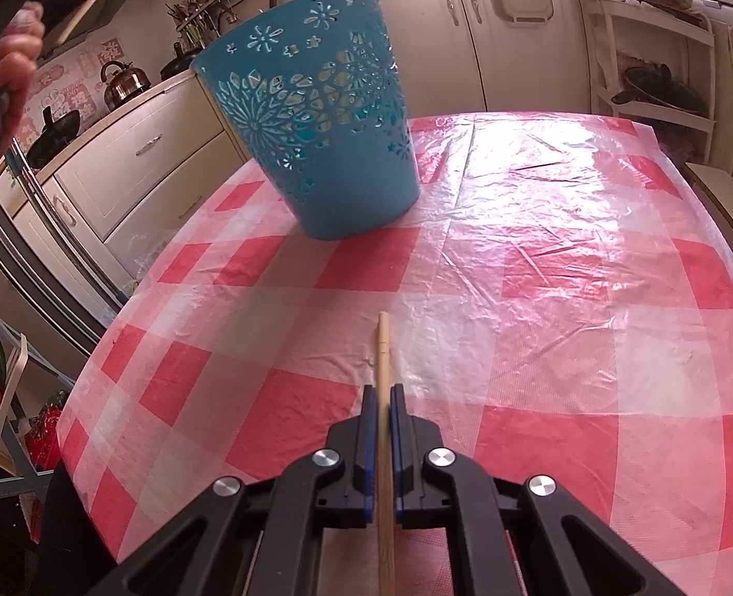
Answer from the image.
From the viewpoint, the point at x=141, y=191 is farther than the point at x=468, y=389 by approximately 81 cm.
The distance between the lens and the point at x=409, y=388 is 13 cm.
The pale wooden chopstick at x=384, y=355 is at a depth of 14 cm.
